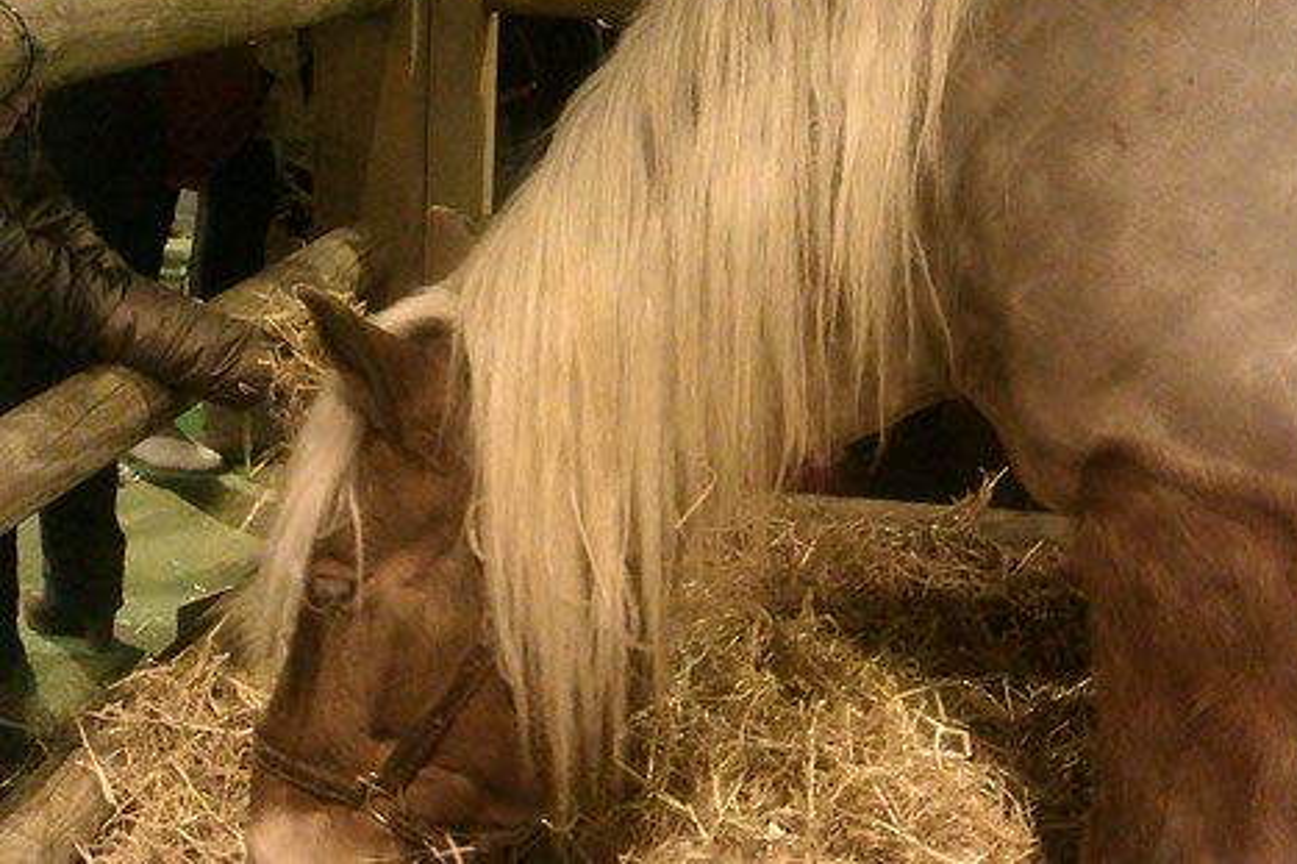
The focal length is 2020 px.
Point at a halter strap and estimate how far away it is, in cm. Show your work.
Position in the image: (398, 770)
Endpoints: (276, 776), (492, 673)
Apparent size = √((492 - 276)² + (776 - 673)²) = 239 px
Actual size ≈ 30.0 cm
Depth = focal length · actual size / apparent size = 2020 · 30.0 / 239 = 253.6 cm
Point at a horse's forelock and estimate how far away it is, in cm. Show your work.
Position in the image: (323, 490)
Endpoints: (251, 651), (420, 293)
Apparent size = √((420 - 251)² + (651 - 293)²) = 396 px
Actual size ≈ 48.2 cm
Depth = focal length · actual size / apparent size = 2020 · 48.2 / 396 = 245.9 cm
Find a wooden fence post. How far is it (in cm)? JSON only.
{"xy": [409, 79], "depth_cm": 363.2}
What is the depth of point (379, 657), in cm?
249.6
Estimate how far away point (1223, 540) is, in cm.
227.5
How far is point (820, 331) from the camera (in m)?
2.446
